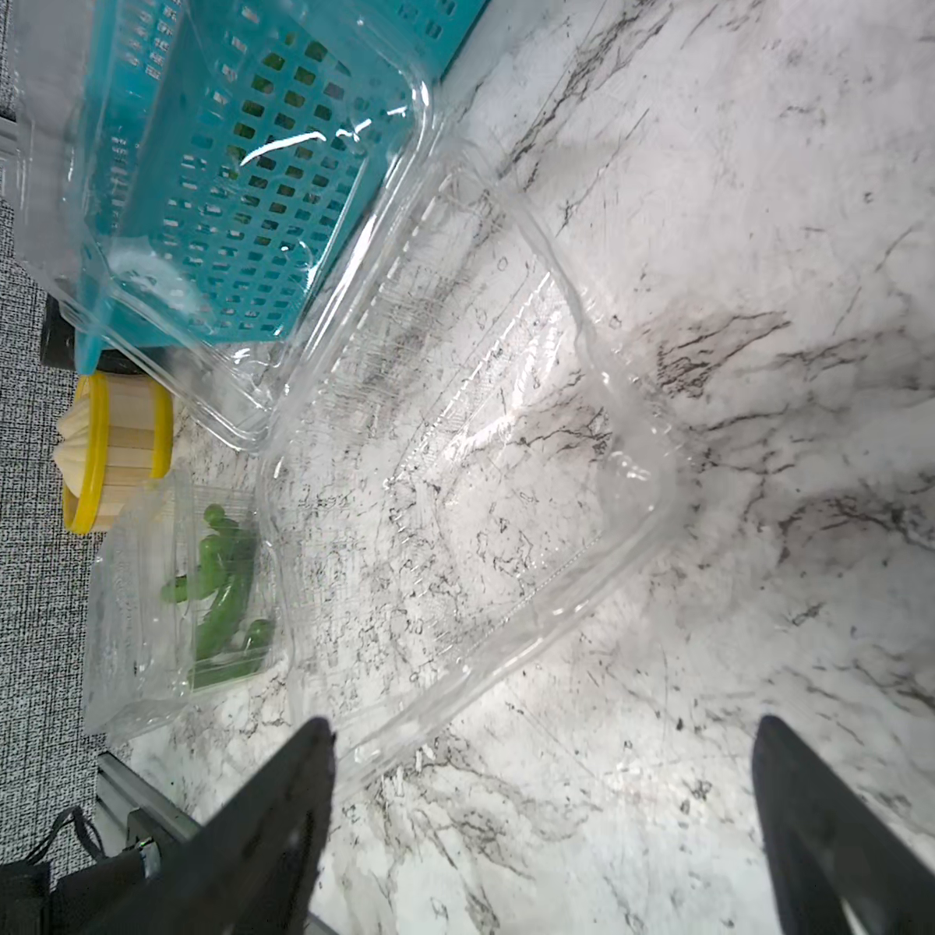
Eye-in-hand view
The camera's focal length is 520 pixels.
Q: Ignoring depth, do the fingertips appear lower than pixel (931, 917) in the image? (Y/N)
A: N.
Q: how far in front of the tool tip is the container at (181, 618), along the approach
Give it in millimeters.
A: 181mm.
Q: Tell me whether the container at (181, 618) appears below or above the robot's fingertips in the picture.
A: Above.
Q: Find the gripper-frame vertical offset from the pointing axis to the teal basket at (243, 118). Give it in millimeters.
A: Up: 107mm.
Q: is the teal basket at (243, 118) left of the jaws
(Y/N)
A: Y.
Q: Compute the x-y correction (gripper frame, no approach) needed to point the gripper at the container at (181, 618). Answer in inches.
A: Left: 8.8in / down: 5.5in.
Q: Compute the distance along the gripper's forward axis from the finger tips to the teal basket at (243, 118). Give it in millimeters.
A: 196mm.
